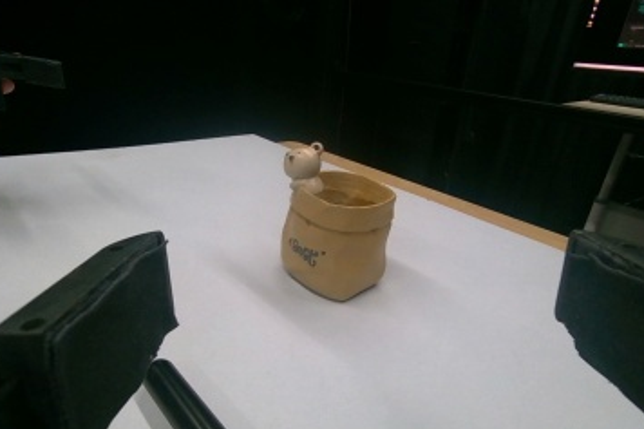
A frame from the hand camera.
how wide the small tan sack-shaped pot is? About 78 millimeters
What's the range from the camera to the small tan sack-shaped pot? About 267 millimeters
